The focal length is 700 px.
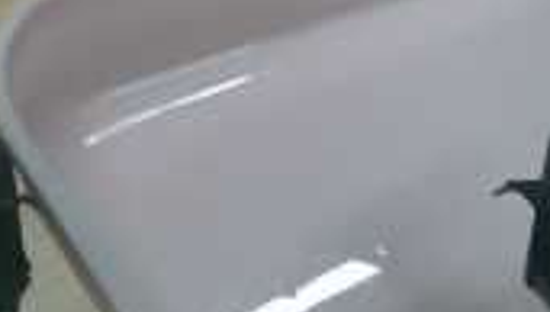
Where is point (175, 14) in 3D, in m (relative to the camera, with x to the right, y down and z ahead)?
(-0.019, -0.027, 0.135)

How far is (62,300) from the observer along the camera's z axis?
0.605 ft

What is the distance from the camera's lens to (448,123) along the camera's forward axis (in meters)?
0.166

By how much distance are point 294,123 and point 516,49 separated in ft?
0.213

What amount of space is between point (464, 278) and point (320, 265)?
30mm

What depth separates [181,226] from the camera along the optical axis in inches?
5.24

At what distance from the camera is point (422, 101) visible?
0.168 meters

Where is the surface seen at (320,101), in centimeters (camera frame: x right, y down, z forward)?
(1.0, -1.2, 16.2)

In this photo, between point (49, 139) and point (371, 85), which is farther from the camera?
point (371, 85)

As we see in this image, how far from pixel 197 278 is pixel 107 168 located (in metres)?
0.029

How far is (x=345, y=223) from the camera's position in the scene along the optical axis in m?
0.142

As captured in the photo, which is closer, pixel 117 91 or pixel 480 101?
pixel 117 91

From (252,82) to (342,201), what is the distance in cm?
3.5

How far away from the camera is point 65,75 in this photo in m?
0.128

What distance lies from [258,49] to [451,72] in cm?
4.9

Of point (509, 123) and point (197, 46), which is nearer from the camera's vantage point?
point (197, 46)

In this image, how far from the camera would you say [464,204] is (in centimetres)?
15.3

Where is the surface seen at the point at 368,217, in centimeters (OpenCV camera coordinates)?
(1.9, 1.3, 14.4)

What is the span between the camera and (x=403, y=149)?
159mm

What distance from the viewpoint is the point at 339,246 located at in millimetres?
138
